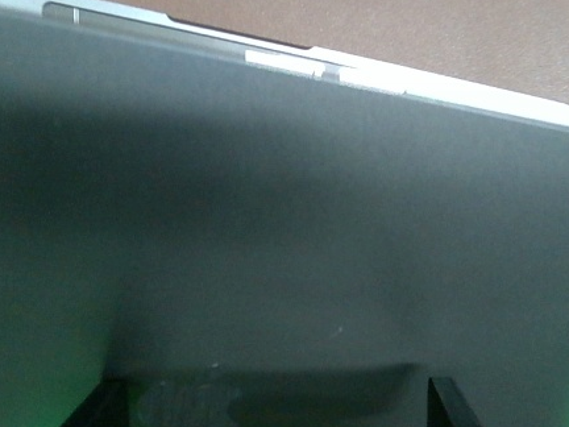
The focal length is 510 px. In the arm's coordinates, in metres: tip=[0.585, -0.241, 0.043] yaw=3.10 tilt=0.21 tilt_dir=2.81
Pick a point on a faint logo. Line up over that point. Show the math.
Faint logo: at (192, 411)
Where the gripper would land: (280, 391)
Offset right in the picture ≈ -0.027 m
Offset up in the picture ≈ 0.008 m (measured in the arm's xy plane; from this camera angle, the point appears below the landing spot)
Picture right, in the arm's axes = (cos(yaw), sin(yaw)) = (cos(3.10), sin(3.10)) = (-0.999, 0.042)
Picture up, in the arm's axes = (-sin(yaw), cos(yaw)) = (-0.042, -0.999)
Move = offset right · picture right + offset up · picture up = -0.027 · (-0.999, 0.042) + 0.008 · (-0.042, -0.999) = (0.027, -0.009) m
New position = tip + move = (0.585, -0.241) + (0.027, -0.009) = (0.612, -0.250) m
Length of the move = √(0.027² + (-0.009)²) = 0.028 m
Lined up to begin with (within 0.02 m)? 0.028 ≥ 0.02, so no
